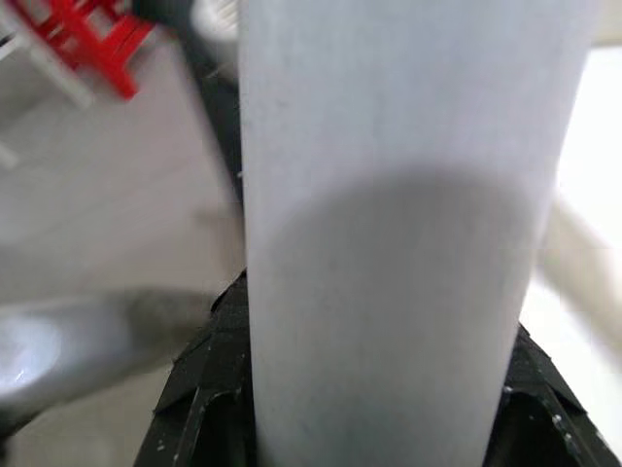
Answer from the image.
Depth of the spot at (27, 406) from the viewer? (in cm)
32.7 cm
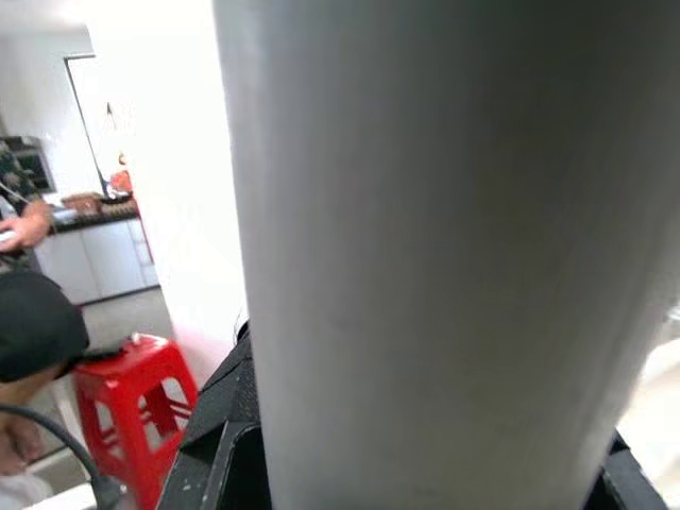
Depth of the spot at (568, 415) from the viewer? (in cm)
5.0 cm
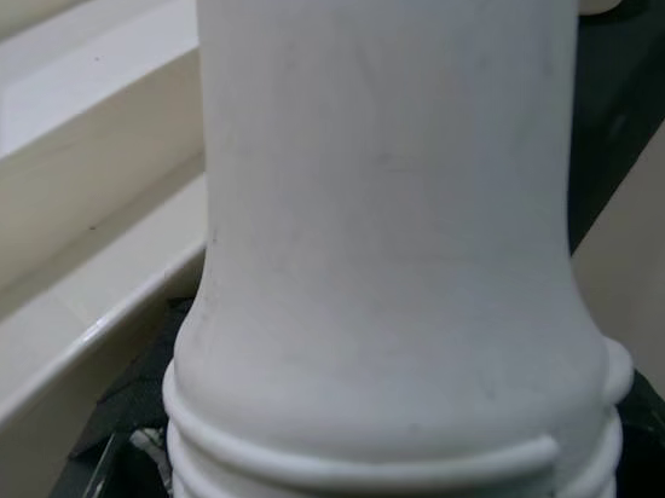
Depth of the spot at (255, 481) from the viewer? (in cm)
5.5 cm
